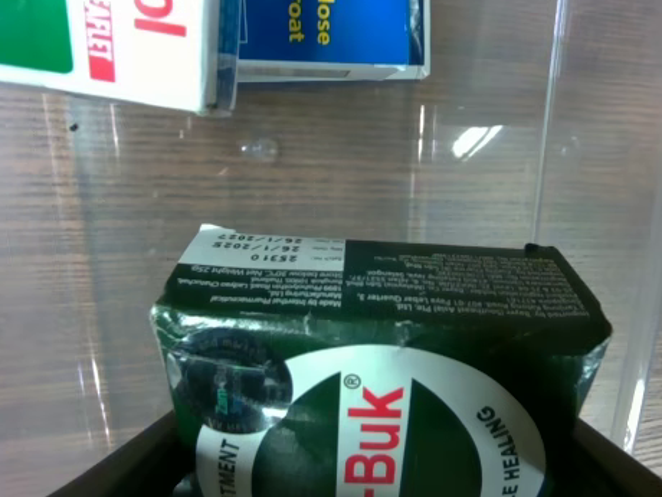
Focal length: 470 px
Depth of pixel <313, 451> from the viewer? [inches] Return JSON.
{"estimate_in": 2.7}
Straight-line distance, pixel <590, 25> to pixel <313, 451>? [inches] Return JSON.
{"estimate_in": 7.2}
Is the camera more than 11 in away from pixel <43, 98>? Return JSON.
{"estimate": false}
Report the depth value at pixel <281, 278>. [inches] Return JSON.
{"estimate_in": 2.8}
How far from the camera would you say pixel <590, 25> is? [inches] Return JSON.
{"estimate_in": 6.6}
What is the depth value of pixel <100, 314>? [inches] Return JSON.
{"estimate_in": 6.4}
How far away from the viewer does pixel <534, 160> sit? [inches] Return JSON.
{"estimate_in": 7.0}
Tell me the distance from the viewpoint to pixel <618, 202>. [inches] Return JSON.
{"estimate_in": 7.5}
